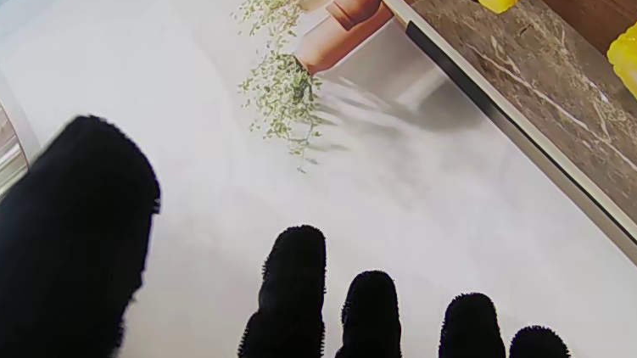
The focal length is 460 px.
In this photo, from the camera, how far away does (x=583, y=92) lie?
14.14 inches

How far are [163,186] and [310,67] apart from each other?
308mm

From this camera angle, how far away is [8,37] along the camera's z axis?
106.4 centimetres

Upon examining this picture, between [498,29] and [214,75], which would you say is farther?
[214,75]

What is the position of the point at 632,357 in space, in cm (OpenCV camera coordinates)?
(33.4, 18.9, 46.2)

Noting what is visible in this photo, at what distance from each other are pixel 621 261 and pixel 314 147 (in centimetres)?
42.7

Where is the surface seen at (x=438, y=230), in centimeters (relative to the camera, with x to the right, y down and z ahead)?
(15.8, 6.8, 59.7)

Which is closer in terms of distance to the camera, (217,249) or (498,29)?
(498,29)

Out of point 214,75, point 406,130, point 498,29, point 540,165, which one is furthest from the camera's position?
point 214,75

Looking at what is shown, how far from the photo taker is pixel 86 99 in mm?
907

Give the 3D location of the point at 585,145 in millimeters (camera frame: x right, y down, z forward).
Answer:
(238, -29, 408)

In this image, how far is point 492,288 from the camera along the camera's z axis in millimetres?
545

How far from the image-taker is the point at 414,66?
2.300 ft

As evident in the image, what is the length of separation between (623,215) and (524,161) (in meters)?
0.166

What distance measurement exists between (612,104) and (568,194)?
219mm

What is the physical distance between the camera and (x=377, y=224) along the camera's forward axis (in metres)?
0.631

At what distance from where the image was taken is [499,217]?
574 millimetres

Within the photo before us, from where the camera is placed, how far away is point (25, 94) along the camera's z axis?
97.1 centimetres

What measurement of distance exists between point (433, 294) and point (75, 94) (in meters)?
0.766

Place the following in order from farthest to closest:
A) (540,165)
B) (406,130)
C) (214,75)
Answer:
1. (214,75)
2. (406,130)
3. (540,165)

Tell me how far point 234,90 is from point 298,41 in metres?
0.133

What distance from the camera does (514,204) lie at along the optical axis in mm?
572

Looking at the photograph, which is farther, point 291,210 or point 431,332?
point 291,210
